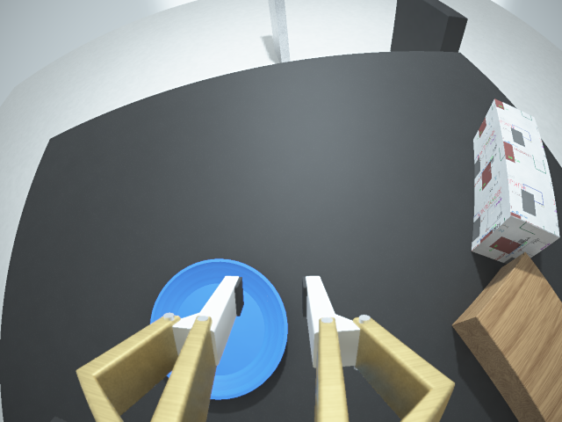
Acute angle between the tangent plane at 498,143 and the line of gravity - 0 deg
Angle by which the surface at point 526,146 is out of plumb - 90 deg
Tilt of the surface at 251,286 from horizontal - 29 deg
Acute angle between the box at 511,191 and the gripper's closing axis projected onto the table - 66 deg
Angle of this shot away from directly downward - 31 deg
